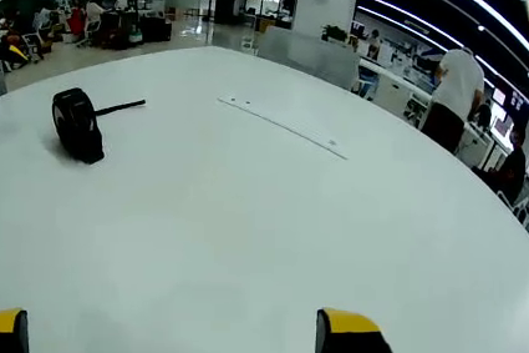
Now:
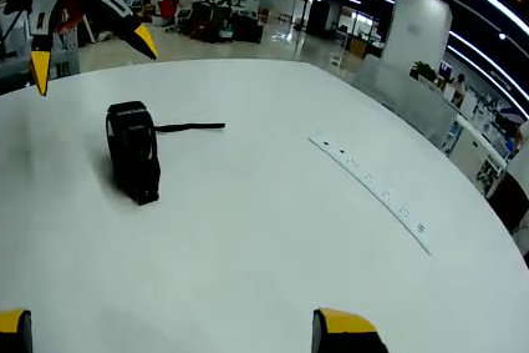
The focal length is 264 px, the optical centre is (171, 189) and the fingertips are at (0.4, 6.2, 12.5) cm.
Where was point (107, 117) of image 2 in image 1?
[53, 105]
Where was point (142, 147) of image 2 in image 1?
[86, 117]
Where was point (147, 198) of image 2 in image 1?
[96, 158]
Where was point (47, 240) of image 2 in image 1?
[15, 218]
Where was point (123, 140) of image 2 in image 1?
[71, 115]
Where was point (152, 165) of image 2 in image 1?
[95, 133]
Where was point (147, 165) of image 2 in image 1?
[90, 134]
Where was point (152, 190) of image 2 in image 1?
[98, 151]
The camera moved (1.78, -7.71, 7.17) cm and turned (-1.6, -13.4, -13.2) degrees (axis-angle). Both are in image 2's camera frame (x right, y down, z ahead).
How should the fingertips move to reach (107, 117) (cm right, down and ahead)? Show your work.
Match in image 1: (53, 105)
Lens distortion: too large to triangulate
Depth ≈ 29.5 cm
Right of the camera ≈ -7.5 cm
Down from the camera ≈ -8.3 cm
Offset = (right, down, depth) - fingertips = (-7.5, -8.3, 29.5) - (0.4, 6.2, 12.5) = (-7.9, -14.5, 17.0) cm
Is that point where the fingertips would close? no
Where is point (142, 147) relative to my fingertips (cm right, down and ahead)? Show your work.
Match in image 1: (86, 117)
Lens distortion: too large to triangulate
Depth ≈ 26.8 cm
Right of the camera = (x - centre x) · depth / focal length = (142 - 171) · 26.8 / 264 = -2.9 cm
Down from the camera = (y - centre y) · depth / focal length = (147 - 189) · 26.8 / 264 = -4.3 cm
Offset = (right, down, depth) - fingertips = (-2.9, -4.3, 26.8) - (0.4, 6.2, 12.5) = (-3.3, -10.5, 14.3) cm
Is that point where the fingertips would close? no
